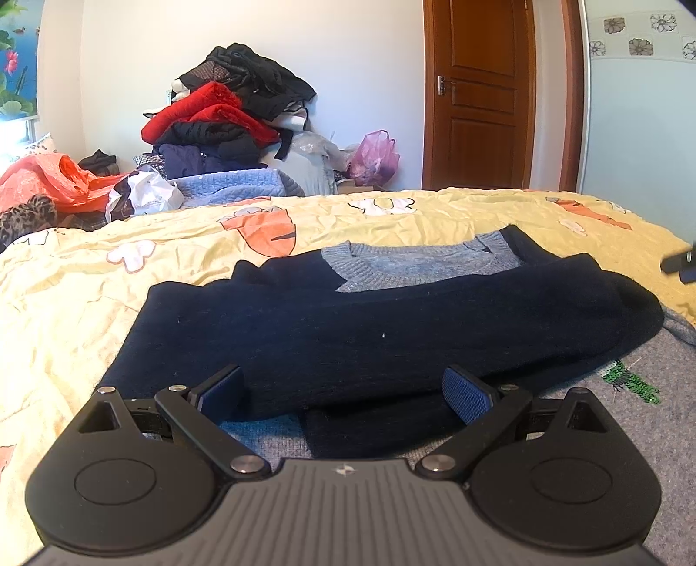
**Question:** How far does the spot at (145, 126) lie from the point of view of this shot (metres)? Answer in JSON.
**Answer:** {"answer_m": 1.377}

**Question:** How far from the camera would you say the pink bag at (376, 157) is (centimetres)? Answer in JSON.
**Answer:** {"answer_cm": 181.7}

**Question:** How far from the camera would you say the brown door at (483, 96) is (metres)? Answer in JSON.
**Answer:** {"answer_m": 1.878}

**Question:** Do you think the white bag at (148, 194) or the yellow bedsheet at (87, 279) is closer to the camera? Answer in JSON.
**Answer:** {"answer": "yellow bedsheet"}

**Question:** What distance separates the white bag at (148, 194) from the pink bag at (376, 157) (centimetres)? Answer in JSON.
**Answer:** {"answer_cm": 149.9}

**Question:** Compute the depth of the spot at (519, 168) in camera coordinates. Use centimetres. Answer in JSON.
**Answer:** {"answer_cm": 214.2}

